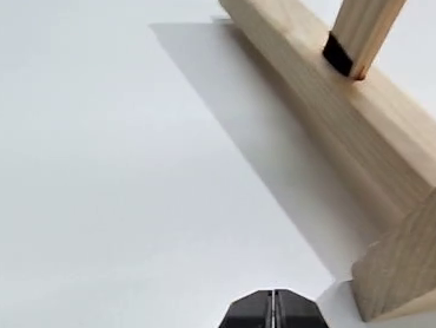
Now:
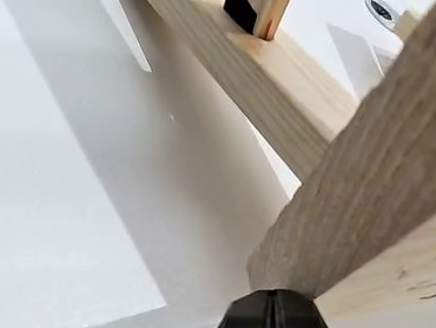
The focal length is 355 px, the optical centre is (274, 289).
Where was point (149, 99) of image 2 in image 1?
[288, 151]
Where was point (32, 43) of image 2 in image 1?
[196, 124]
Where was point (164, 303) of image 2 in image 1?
out of view
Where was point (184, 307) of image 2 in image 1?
out of view
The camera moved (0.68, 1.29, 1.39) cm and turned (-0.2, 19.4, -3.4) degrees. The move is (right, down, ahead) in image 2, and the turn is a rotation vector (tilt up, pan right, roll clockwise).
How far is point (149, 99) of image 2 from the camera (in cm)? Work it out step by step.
In image 1: (288, 151)
Lens distortion: small
Corrected for the turn = (288, 151) rotated by (0.2, -19.4, 3.4) degrees = (173, 141)
Parallax in y = 141 - 99 = 42 px
Pixels from centre = 141 - 289 = -148 px
Depth = (focal length · move down - pixels from centre · move ahead) / parallax = (355 · 1.29 - (-148) · 1.39) / 42 = (457.95 - (-205.72)) / 42 = 663.67 / 42 = 15.8 cm
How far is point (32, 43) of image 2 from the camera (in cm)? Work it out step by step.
In image 1: (196, 124)
Lens distortion: small
Corrected for the turn = (196, 124) rotated by (0.2, -19.4, 3.4) degrees = (66, 90)
Parallax in y = 90 - 43 = 47 px
Pixels from centre = 90 - 289 = -199 px
Depth = (focal length · move down - pixels from centre · move ahead) / parallax = (355 · 1.29 - (-199) · 1.39) / 47 = (457.95 - (-276.61)) / 47 = 734.56 / 47 = 15.6 cm
